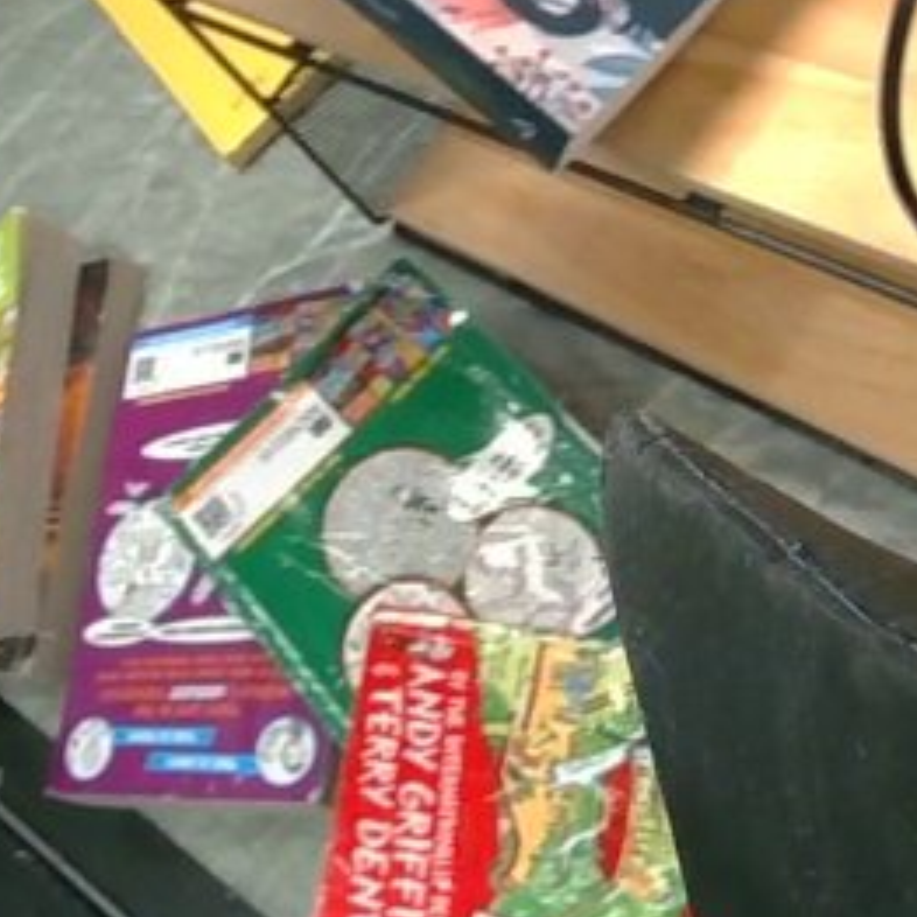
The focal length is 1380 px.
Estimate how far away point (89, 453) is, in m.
0.612
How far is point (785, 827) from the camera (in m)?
0.097
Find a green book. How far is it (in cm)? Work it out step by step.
Location: (411, 477)
Endpoints: (281, 661), (546, 397)
Size in pixels = √((546 − 281)² + (661 − 397)²) = 374 px
Physical size ≈ 12.6 cm
Distance = focal length × physical size ÷ size in pixels = 1380 × 12.6 ÷ 374 = 46.5 cm
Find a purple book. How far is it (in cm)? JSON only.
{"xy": [176, 705], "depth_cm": 50.8}
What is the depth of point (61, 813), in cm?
55.5
